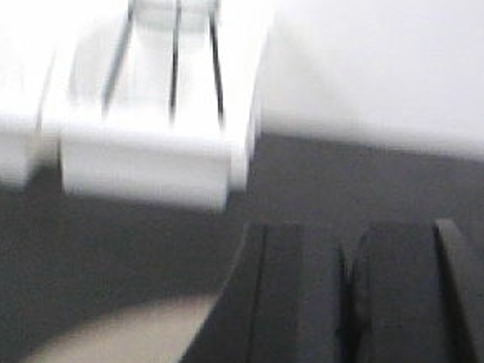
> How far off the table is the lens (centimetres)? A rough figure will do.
It's 28 cm up.
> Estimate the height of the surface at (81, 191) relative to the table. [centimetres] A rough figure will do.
It's 0 cm up.
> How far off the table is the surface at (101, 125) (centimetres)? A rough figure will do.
Its height is 6 cm.
